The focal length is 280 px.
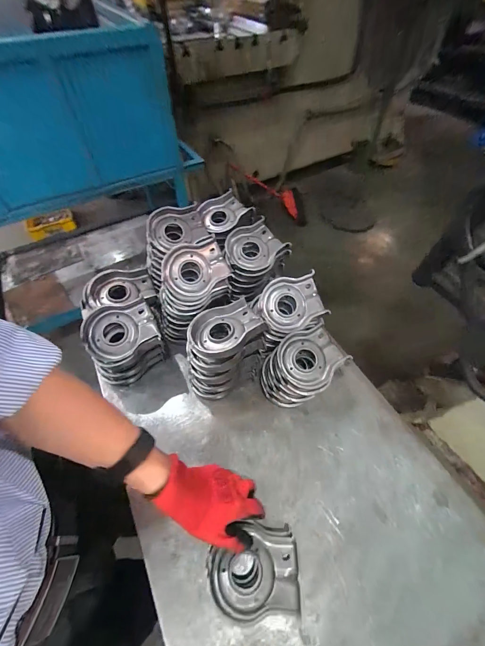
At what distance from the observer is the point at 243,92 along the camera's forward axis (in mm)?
1816

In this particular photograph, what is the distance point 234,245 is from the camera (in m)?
0.60

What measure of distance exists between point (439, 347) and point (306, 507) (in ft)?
4.26

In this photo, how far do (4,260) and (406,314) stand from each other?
233.7 centimetres

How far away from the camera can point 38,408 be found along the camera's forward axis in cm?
29.8

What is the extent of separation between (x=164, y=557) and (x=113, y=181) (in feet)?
3.96

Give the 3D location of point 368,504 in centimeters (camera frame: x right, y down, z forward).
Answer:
(21.1, 30.3, 46.1)

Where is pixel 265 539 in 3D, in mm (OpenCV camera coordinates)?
(34, 323, 413)

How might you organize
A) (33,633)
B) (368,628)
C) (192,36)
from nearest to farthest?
(33,633)
(368,628)
(192,36)

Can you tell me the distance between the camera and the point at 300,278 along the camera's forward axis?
0.54 m

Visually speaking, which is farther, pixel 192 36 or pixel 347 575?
pixel 192 36

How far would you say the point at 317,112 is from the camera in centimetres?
219.8

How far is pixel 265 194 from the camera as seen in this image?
2.23m

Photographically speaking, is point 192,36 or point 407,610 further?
point 192,36

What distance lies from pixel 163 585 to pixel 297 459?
0.27 metres

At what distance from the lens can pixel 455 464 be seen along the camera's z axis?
0.53m

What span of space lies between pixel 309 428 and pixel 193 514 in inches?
11.06

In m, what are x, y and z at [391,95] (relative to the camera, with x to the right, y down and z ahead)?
(1.074, -1.646, 1.996)

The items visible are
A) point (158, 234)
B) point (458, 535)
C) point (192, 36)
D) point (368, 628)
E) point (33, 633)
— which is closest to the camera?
point (33, 633)

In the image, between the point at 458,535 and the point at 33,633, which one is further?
the point at 458,535

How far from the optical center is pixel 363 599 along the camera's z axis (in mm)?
396

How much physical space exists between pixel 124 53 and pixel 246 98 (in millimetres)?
1288

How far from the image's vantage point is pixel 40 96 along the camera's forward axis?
0.87 m
